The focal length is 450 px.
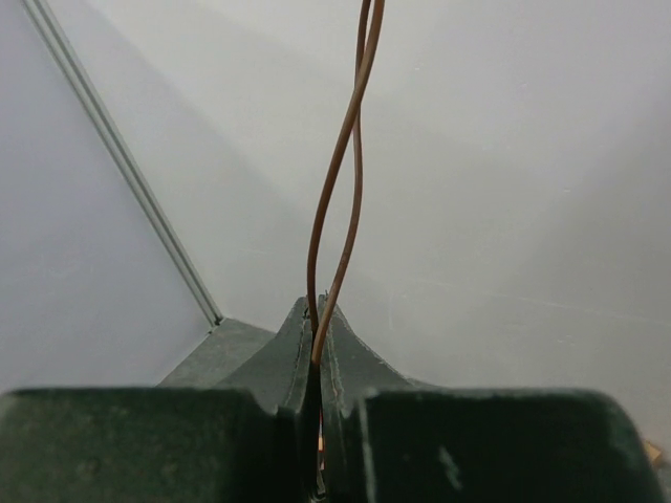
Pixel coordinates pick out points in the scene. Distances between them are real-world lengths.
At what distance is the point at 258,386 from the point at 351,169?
0.554 m

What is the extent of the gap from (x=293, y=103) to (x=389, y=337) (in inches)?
16.91

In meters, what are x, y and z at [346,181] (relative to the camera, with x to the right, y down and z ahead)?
(0.015, -0.097, 0.635)

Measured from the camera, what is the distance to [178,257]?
1.074 meters

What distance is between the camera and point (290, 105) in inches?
24.14

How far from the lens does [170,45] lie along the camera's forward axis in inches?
26.73

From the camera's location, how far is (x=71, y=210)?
2.920 feet

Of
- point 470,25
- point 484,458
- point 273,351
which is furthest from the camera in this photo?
point 470,25

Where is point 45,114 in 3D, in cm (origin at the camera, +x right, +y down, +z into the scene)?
(-54.9, -25.9, 83.2)

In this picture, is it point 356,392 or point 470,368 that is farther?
point 470,368

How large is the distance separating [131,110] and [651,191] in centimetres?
83.0

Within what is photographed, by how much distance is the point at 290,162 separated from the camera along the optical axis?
0.681 meters

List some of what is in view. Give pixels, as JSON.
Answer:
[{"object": "thin brown cable", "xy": [339, 189]}]

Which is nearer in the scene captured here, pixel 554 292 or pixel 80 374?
pixel 554 292

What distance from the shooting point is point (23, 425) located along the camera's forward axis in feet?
0.103

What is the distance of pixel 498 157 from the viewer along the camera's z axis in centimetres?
48.9

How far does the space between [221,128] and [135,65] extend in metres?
0.198

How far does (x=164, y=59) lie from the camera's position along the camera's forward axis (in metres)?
0.707
